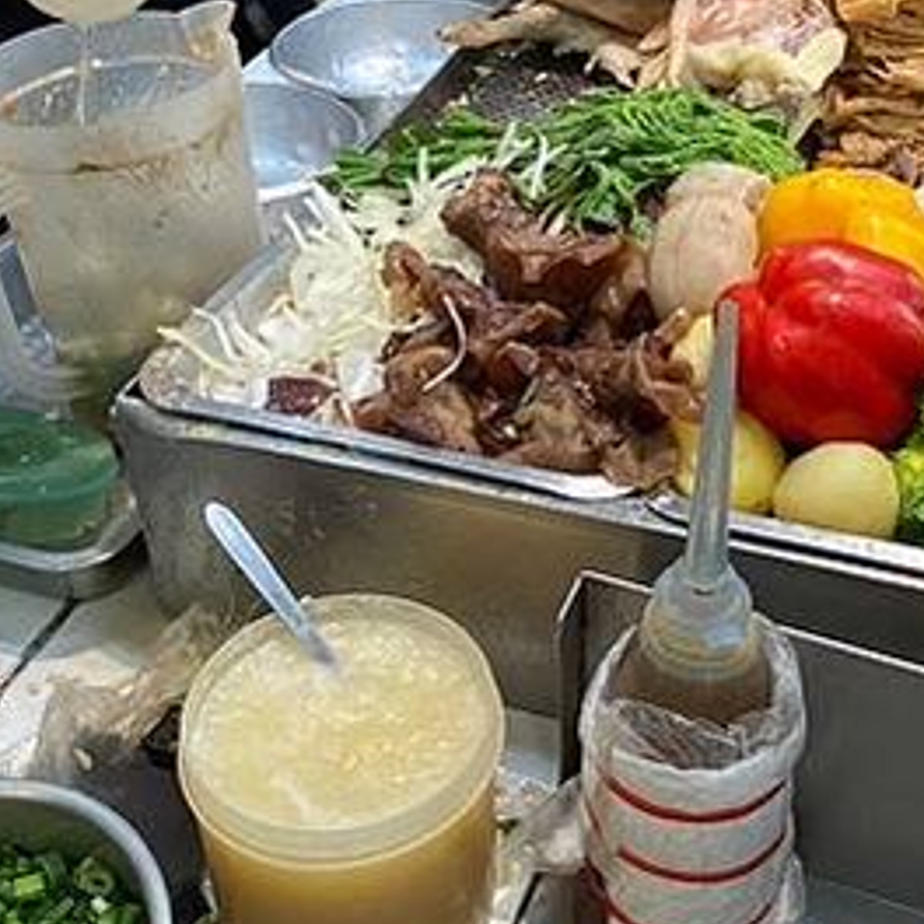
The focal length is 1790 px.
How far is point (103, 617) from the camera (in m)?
0.986
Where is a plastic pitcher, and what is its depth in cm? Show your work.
Location: (103, 190)
Edges: (36, 397), (162, 15)
Span in pixels = √((162 − 36)² + (397 − 15)²) = 402 px
Actual span ≈ 23.0 cm
Distance = focal length × actual span ÷ span in pixels = 1790 × 23.0 ÷ 402 = 102.4 cm
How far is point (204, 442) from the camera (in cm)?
91.6
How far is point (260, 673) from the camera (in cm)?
79.9
